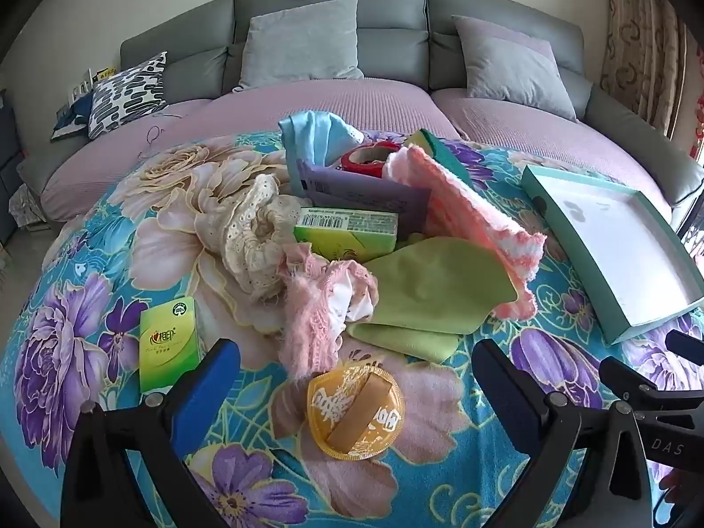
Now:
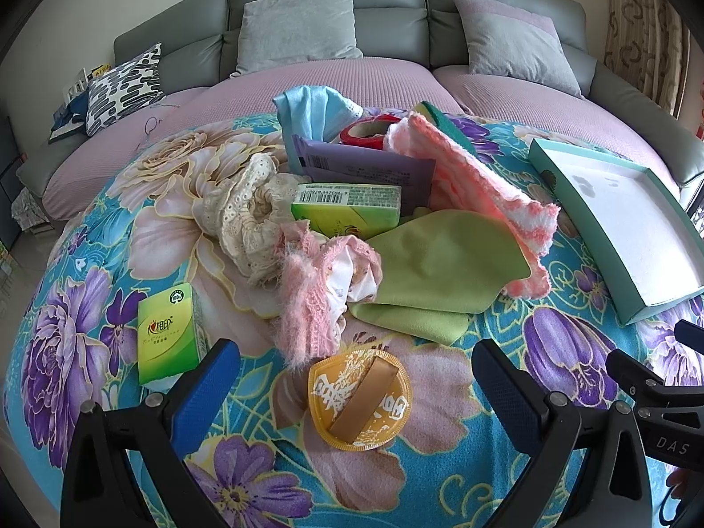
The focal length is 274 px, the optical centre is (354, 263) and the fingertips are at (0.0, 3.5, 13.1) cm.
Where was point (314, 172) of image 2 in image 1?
[315, 196]
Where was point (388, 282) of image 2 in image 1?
[383, 303]
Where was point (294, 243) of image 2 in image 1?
[296, 264]
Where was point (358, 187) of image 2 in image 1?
[358, 214]
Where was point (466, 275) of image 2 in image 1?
[457, 299]
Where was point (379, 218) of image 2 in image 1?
[377, 243]
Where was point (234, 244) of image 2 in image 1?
[236, 261]
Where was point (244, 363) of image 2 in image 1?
[244, 375]
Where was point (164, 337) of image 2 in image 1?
[167, 348]
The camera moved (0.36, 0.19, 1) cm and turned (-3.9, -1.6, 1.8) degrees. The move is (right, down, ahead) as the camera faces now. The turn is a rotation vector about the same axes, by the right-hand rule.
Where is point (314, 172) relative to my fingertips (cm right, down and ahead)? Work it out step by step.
Same point in image 1: (315, 196)
Lens distortion: small
Without the rotation = (315, 196) rotated by (3.9, 1.6, -1.8) degrees = (320, 177)
Parallax in x = 320 - 314 = 6 px, too small to triangulate
Depth ~ 19.3 cm
Right of the camera ~ -3.0 cm
Down from the camera ~ -6.7 cm
Offset = (right, down, depth) - fingertips = (-3.0, -6.7, 19.3) - (0.0, 3.5, 13.1) = (-3.0, -10.2, 6.2) cm
Between the fingers? no
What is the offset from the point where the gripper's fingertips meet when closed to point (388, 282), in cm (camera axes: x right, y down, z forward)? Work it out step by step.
Same point in image 1: (383, 303)
Lens distortion: small
Without the rotation = (383, 303) rotated by (3.9, 1.6, -1.8) degrees = (391, 283)
Parallax in x = 391 - 388 = 3 px, too small to triangulate
Depth ~ 15.7 cm
Right of the camera = (x - centre x) * depth / focal length = (388 - 354) * 15.7 / 274 = 1.9 cm
Down from the camera = (y - centre y) * depth / focal length = (282 - 263) * 15.7 / 274 = 1.1 cm
Offset = (right, down, depth) - fingertips = (1.9, 1.1, 15.7) - (0.0, 3.5, 13.1) = (1.9, -2.4, 2.6) cm
Between the fingers? no
